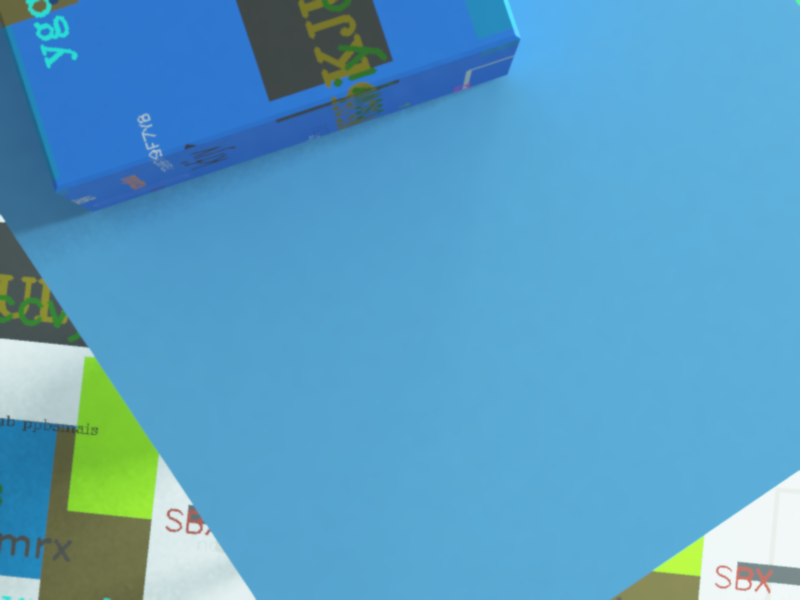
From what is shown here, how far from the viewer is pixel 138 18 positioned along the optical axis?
0.283m

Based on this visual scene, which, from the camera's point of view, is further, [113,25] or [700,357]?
[700,357]

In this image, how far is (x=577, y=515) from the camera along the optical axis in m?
0.315

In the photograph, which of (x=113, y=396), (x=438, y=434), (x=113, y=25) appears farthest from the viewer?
(x=113, y=396)

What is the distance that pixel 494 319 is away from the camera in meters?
0.317

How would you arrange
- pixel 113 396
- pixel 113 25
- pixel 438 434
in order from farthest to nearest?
pixel 113 396, pixel 438 434, pixel 113 25

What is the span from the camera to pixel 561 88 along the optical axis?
319mm

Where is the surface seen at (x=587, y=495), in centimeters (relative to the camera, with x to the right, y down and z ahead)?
(3.8, 4.0, 31.5)

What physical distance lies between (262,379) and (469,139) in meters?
0.065

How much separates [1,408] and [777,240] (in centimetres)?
68.4

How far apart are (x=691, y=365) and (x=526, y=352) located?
0.034 metres

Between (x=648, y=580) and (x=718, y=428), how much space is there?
622mm

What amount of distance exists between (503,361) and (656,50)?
7.2 centimetres

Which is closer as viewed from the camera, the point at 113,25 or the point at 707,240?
the point at 113,25

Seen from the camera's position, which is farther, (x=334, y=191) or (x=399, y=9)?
(x=334, y=191)

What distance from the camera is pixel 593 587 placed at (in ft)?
1.032

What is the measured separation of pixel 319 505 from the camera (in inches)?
12.41

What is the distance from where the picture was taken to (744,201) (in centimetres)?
31.8

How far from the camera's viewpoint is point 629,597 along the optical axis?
0.916 meters

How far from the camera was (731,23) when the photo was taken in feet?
1.049

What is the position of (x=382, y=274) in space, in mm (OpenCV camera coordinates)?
(-4, -5, 317)

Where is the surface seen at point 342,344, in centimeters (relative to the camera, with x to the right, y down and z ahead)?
(-1.2, 0.9, 31.7)

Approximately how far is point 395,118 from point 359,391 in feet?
0.186
